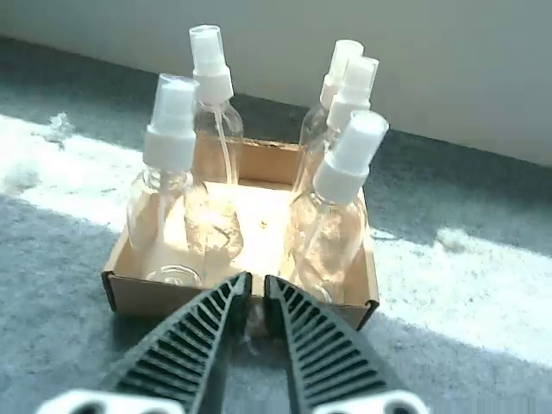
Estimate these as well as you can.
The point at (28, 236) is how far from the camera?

About 27.2 centimeters.

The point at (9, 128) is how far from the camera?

About 36.4 centimeters.

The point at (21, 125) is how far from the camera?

About 37.1 centimeters.

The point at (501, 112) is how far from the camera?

About 40.9 centimeters.

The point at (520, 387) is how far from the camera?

About 23.1 centimeters.

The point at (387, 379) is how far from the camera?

About 8.2 centimeters.

